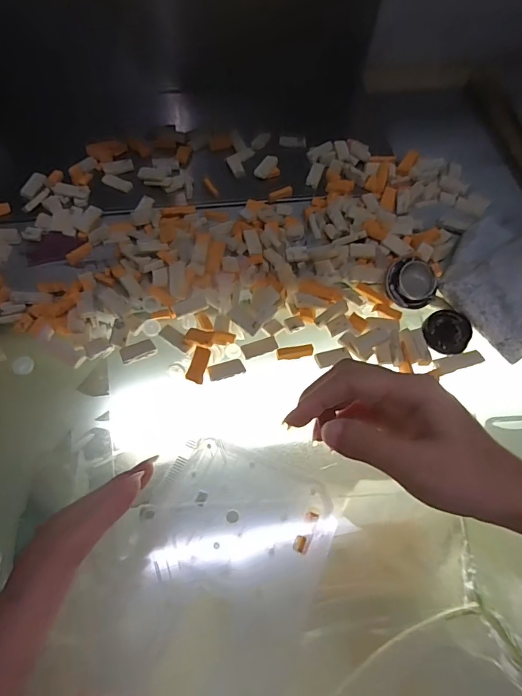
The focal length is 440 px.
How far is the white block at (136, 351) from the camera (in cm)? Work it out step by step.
Opposite edges: (120, 357), (155, 345)
True size ≈ 2.4 cm
Apparent size = √((155 − 120)² + (357 − 345)²) = 37 px
Distance from the camera = focal length × true size ÷ apparent size = 440 × 2.4 ÷ 37 = 28.5 cm
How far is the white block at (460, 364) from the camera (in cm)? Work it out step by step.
Opposite edges: (429, 373), (482, 355)
True size ≈ 3.8 cm
Apparent size = √((482 − 429)² + (373 − 355)²) = 56 px
Distance from the camera = focal length × true size ÷ apparent size = 440 × 3.8 ÷ 56 = 29.9 cm
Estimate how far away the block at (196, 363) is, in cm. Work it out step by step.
Opposite edges: (203, 347), (193, 382)
True size ≈ 2.4 cm
Apparent size = √((203 − 193)² + (382 − 347)²) = 36 px
Distance from the camera = focal length × true size ÷ apparent size = 440 × 2.4 ÷ 36 = 29.3 cm
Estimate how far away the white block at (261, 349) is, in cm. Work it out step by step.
Opposite edges: (242, 353), (276, 342)
True size ≈ 2.4 cm
Apparent size = √((276 − 242)² + (353 − 342)²) = 36 px
Distance from the camera = focal length × true size ÷ apparent size = 440 × 2.4 ÷ 36 = 29.3 cm
